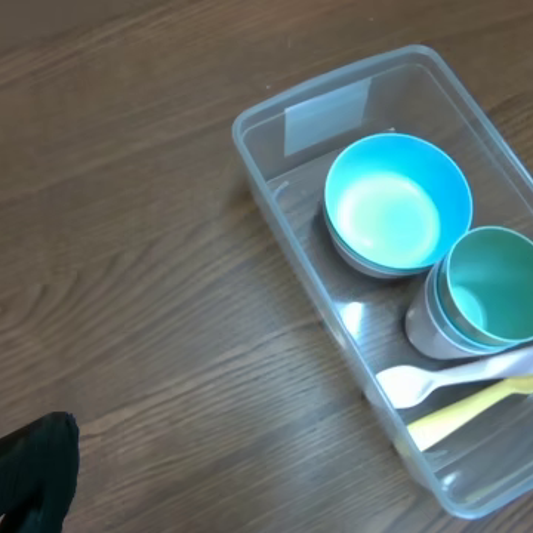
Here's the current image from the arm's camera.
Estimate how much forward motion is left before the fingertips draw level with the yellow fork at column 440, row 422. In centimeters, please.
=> 21.8 centimeters forward.
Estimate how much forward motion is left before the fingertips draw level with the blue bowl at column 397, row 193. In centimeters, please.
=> 35.1 centimeters forward.
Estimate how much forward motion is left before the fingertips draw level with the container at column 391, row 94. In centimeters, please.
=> 37.9 centimeters forward.
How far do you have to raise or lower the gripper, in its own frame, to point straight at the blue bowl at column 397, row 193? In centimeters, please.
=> 5.9 centimeters down.
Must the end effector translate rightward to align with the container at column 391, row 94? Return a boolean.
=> True
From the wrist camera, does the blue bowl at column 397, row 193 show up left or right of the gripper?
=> Right!
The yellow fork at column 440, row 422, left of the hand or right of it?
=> Right!
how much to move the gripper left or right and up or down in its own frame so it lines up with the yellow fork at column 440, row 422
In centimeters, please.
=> 10.0 centimeters right; 20.6 centimeters down.
